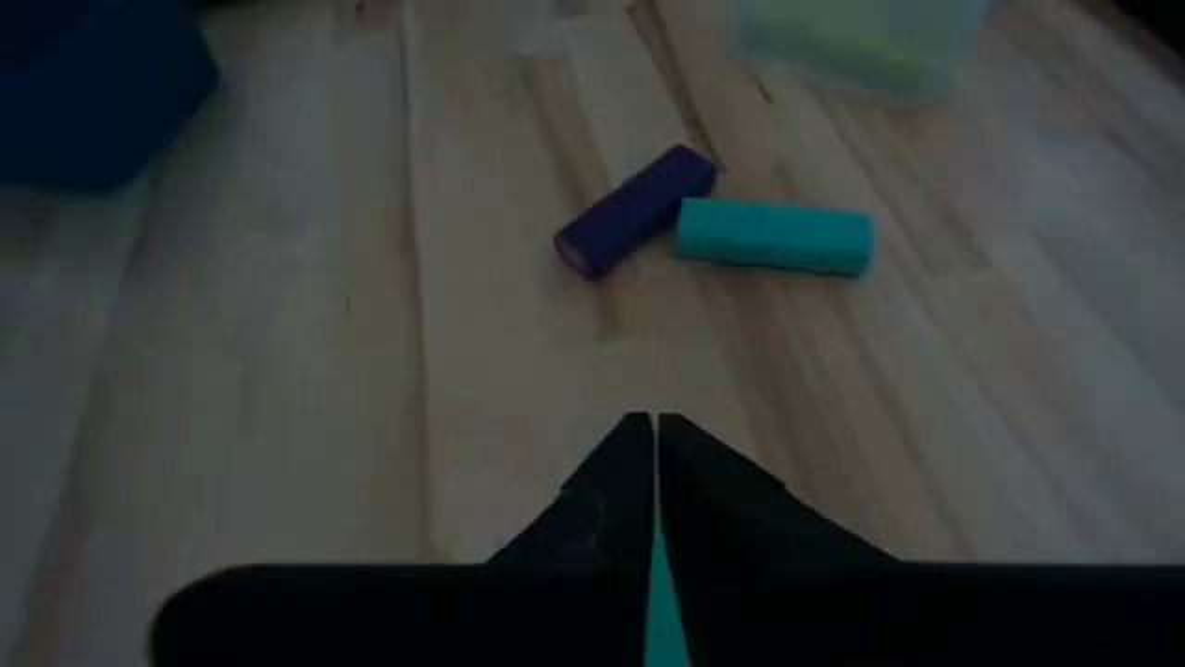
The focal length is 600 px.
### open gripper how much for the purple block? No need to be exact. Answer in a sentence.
I'd say 3 cm.

